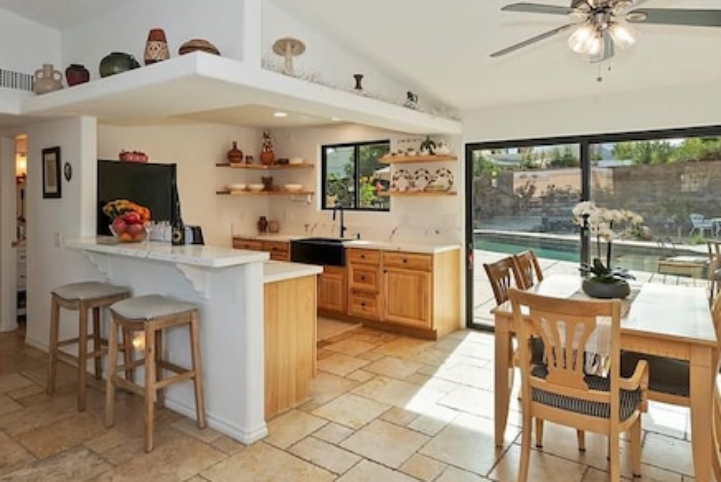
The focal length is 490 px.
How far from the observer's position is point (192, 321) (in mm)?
3091

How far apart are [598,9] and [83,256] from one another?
13.4 feet

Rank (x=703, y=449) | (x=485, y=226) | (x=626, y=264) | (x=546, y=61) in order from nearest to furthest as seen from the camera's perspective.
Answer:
(x=703, y=449), (x=546, y=61), (x=626, y=264), (x=485, y=226)

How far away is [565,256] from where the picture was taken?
469cm

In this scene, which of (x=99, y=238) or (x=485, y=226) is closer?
(x=99, y=238)

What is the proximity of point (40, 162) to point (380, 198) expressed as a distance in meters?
3.41

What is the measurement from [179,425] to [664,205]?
13.4ft

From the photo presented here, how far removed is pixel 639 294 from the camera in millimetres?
3149

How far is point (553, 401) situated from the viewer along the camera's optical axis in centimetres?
237

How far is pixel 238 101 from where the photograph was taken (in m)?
3.27

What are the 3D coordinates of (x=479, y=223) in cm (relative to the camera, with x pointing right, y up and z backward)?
(128, 19, -519)

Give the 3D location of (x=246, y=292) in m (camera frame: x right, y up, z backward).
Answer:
(-0.66, -0.29, -2.95)

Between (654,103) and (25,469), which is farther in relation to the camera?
(654,103)

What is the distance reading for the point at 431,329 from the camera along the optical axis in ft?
16.0

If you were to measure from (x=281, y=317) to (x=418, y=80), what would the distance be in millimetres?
2477

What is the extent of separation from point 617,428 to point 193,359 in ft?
7.65

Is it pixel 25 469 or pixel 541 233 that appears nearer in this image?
pixel 25 469

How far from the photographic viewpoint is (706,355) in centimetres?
227

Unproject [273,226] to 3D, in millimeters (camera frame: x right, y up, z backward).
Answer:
(-1186, 211, -6864)

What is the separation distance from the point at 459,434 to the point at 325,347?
1.94 metres

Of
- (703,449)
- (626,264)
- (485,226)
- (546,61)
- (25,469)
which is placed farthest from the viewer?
(485,226)

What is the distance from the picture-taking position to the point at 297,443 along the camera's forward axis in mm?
2969

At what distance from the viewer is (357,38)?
378 cm
